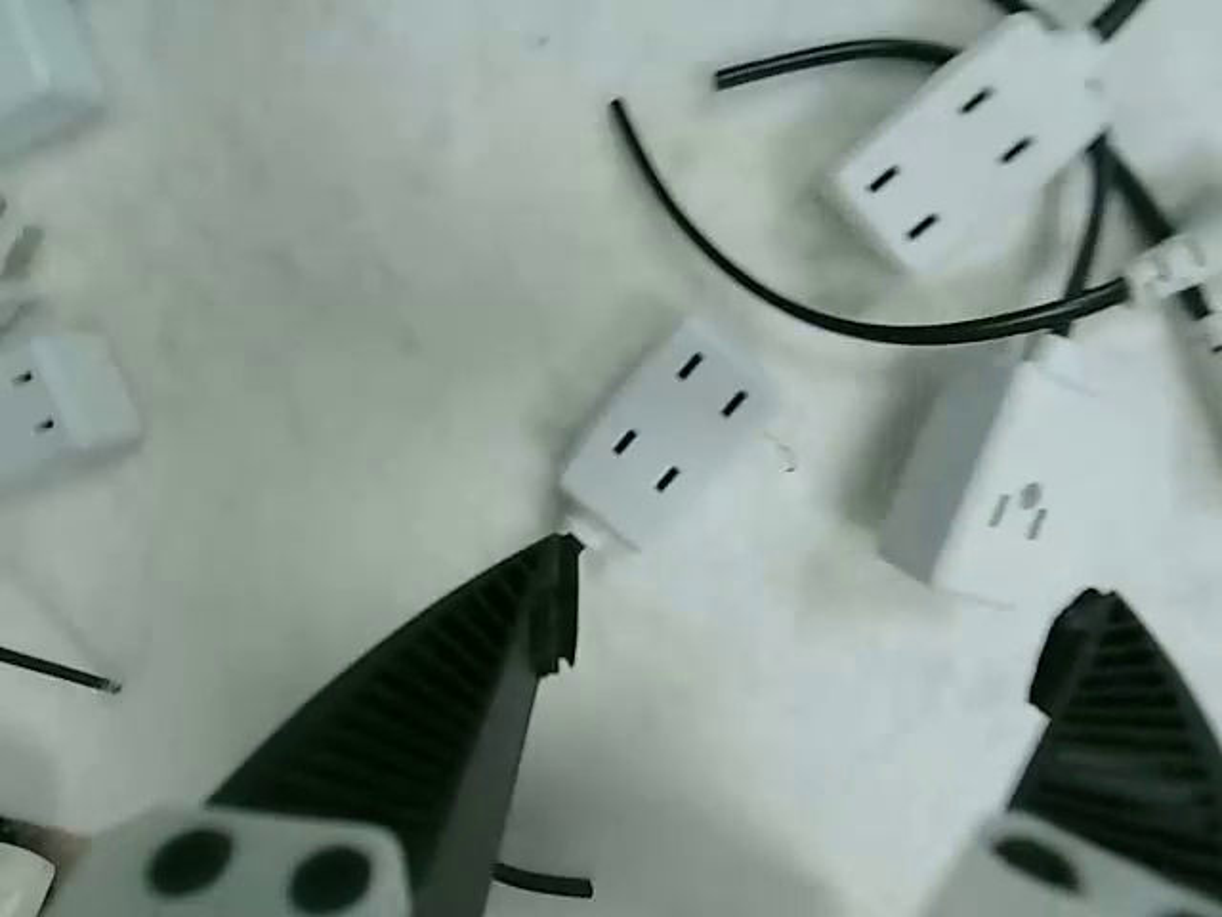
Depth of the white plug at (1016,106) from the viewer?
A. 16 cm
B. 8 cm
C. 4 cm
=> A.
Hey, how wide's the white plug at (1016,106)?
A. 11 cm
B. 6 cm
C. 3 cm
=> C.
